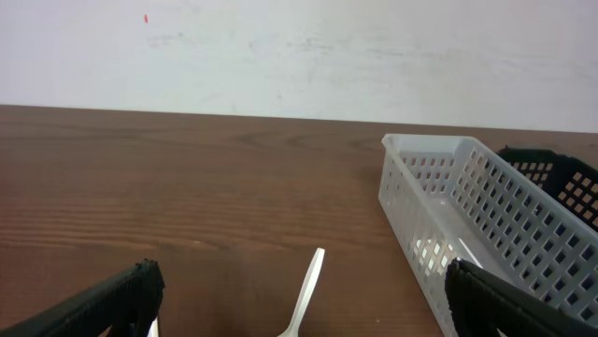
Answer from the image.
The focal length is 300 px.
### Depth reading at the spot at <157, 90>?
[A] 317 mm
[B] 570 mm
[B]

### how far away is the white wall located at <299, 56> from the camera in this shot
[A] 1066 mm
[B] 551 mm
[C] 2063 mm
[B]

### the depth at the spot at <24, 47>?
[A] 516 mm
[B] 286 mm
[A]

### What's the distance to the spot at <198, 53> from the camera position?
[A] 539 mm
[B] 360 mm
[A]

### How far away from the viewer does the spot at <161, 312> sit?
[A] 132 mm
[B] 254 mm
[B]

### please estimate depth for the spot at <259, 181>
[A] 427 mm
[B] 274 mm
[A]

